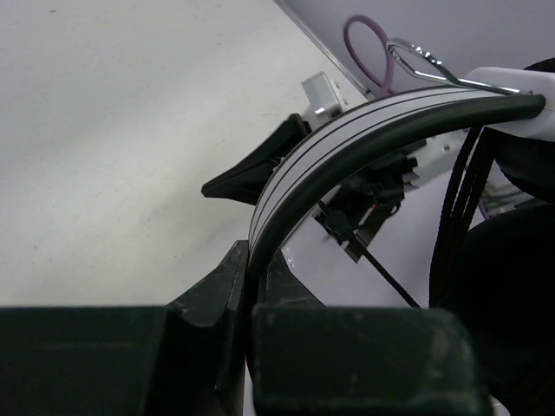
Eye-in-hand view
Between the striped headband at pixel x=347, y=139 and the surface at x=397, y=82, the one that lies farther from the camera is the surface at x=397, y=82.
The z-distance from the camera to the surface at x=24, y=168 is 0.452 m.
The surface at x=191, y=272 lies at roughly 0.500 m from the camera.
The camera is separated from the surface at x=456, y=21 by 0.620 m.
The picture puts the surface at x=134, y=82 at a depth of 0.549 m.
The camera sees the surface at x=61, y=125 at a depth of 0.486 m.
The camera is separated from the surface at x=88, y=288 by 0.442 m.
